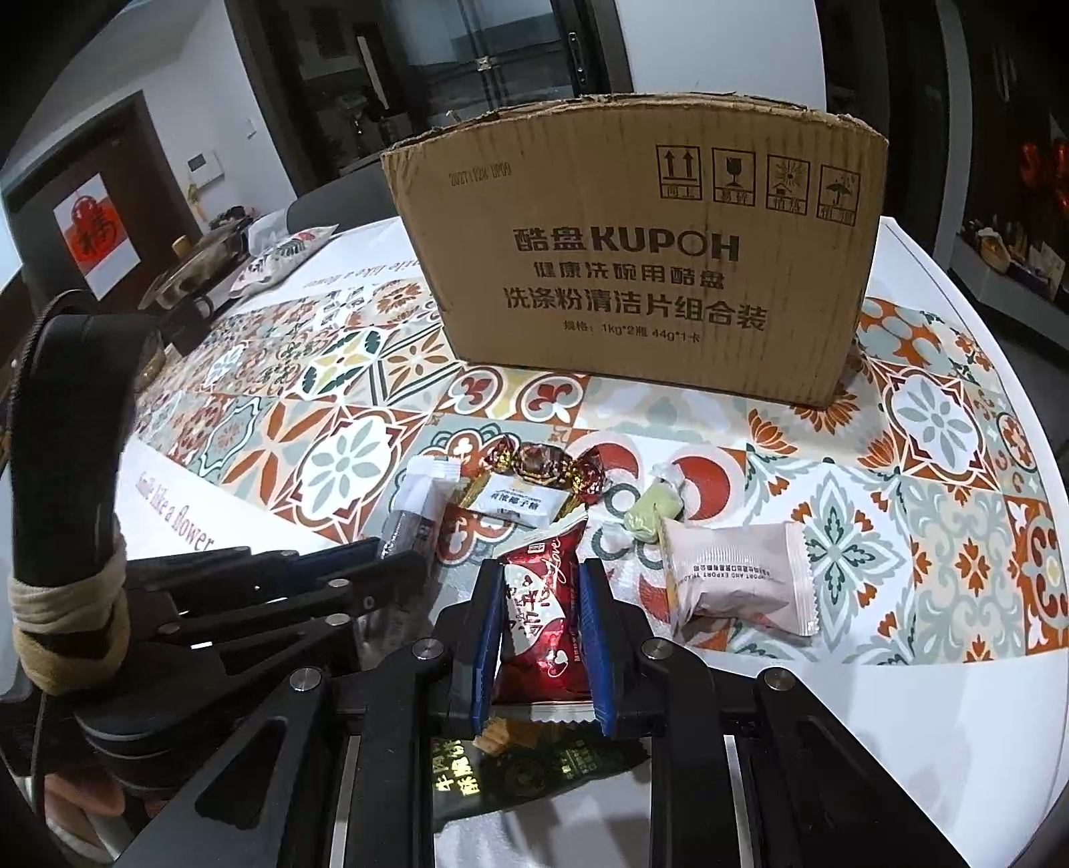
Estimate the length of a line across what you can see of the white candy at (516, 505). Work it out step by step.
Real size: about 2.0 cm
Edge pixels: (511, 522), (524, 481)
Size in the image = sqrt((524 - 511)^2 + (522 - 481)^2) = 43 px
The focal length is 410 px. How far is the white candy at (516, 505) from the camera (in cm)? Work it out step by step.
Distance = focal length * real size / size in the image = 410 * 2.0 / 43 = 19.1 cm
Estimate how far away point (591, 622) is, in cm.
9.1
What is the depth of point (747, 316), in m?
0.164
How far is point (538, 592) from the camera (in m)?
0.110
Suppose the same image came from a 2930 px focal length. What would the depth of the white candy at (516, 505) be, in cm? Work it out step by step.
Distance = focal length * real size / size in the image = 2930 * 2.0 / 43 = 136.3 cm
